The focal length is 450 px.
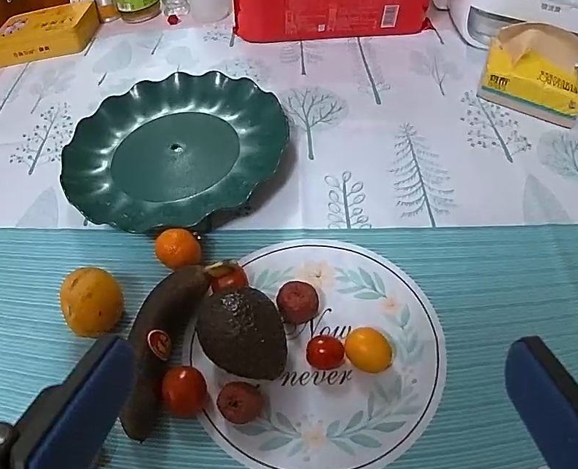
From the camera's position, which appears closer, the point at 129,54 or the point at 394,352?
the point at 394,352

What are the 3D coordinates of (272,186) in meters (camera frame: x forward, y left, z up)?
(0.429, 0.016, 0.046)

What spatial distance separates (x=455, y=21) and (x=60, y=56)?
24.53 inches

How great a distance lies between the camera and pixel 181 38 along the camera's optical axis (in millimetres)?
604

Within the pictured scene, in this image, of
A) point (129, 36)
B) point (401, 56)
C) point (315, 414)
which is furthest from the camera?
point (129, 36)

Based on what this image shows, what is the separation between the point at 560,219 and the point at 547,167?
76 millimetres

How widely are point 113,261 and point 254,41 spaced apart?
0.374m

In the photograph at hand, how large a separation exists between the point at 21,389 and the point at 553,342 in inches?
17.69

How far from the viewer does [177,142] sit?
46.0cm

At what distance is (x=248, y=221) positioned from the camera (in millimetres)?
405

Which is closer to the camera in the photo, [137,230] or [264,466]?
[264,466]

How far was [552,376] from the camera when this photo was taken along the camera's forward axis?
0.285 ft

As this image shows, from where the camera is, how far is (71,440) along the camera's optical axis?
81 mm

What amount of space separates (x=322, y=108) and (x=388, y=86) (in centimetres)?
9.7

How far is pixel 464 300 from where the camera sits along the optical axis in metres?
0.354

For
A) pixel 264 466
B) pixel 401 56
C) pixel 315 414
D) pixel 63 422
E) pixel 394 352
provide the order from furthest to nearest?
pixel 401 56 → pixel 394 352 → pixel 315 414 → pixel 264 466 → pixel 63 422

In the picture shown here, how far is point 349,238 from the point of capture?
15.47 inches

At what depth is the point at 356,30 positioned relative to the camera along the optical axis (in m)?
0.581

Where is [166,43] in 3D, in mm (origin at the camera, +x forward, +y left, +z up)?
(598, 185, 279)

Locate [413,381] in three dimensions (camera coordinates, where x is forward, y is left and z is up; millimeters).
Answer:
(315, -93, -112)

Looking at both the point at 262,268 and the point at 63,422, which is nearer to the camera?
the point at 63,422

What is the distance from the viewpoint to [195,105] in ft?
1.628

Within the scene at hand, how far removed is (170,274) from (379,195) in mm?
208
